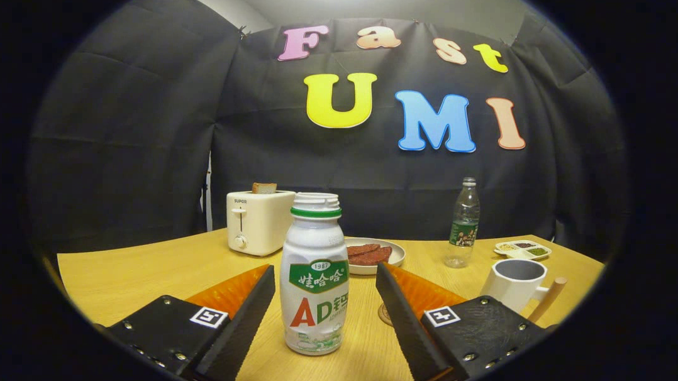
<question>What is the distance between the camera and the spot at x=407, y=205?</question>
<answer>about 75.6 cm</answer>
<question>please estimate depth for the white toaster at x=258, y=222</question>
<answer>about 39.5 cm</answer>
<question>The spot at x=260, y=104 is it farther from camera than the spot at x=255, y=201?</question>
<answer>yes</answer>
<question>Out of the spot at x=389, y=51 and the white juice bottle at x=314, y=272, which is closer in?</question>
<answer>the white juice bottle at x=314, y=272</answer>
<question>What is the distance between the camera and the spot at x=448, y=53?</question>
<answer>about 70.6 cm</answer>
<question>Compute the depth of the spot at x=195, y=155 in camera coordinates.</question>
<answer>about 76.2 cm</answer>
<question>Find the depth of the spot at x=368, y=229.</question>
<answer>about 77.6 cm</answer>
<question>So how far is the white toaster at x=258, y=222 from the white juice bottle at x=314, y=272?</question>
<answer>about 31.3 cm</answer>
